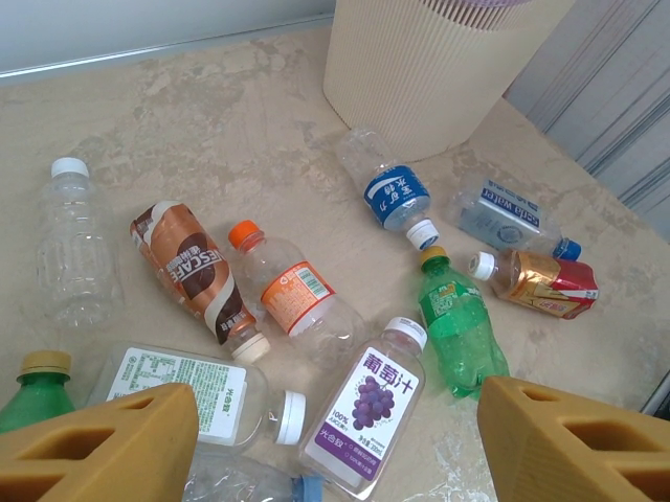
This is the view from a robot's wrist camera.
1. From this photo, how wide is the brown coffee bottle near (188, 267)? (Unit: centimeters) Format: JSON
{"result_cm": 5.3}
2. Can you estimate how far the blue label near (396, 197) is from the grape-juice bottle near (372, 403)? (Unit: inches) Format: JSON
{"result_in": 8.5}
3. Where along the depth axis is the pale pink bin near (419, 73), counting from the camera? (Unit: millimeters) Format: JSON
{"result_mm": 436}
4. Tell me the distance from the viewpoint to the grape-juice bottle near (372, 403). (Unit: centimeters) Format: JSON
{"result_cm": 33.4}
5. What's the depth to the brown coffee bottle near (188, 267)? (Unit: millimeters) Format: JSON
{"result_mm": 344}
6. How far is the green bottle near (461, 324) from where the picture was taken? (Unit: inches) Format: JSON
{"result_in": 14.8}
